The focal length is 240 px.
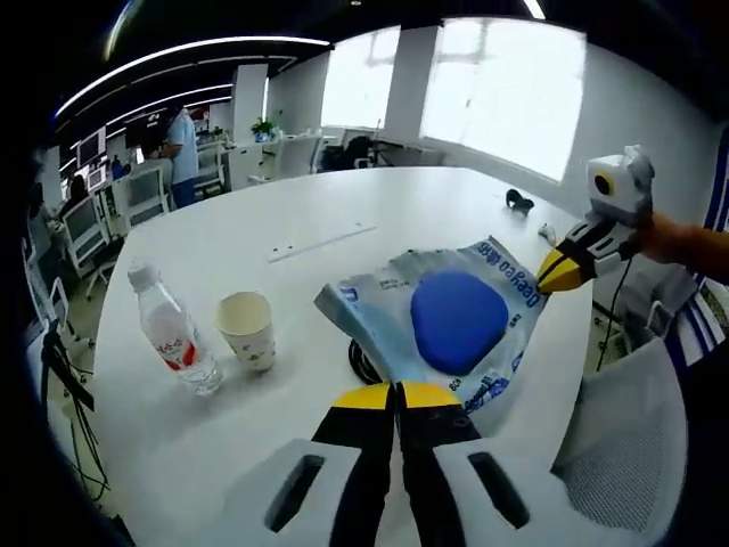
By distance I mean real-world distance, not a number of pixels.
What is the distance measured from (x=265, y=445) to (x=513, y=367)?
0.253 m

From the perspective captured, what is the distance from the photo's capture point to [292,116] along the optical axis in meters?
4.122

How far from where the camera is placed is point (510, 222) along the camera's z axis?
830mm

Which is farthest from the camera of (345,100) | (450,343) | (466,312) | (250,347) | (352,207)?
(345,100)

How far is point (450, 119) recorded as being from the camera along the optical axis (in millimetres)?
2249

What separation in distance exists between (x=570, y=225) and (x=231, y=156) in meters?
3.289

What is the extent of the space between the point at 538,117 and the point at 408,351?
2625 mm

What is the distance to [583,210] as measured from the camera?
1641mm

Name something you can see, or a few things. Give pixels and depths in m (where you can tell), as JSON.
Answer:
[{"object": "water bottle", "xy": [171, 331]}, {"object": "thin white strip", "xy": [322, 241], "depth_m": 0.526}, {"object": "clear plastic bag", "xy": [377, 307]}, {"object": "paper cup", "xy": [247, 331]}, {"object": "white worktop", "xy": [342, 215], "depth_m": 0.648}]

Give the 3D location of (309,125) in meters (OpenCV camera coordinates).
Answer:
(-1.561, -3.080, 3.894)

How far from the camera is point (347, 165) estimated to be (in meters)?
2.465

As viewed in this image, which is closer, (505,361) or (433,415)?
(433,415)

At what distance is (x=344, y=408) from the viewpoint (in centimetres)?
8.8

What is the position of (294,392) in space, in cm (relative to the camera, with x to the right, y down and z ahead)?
(-10.9, 13.0, 24.6)

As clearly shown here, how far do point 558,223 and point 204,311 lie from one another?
1.440m

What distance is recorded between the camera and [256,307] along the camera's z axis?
0.255m

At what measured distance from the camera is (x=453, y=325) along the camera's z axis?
165 millimetres
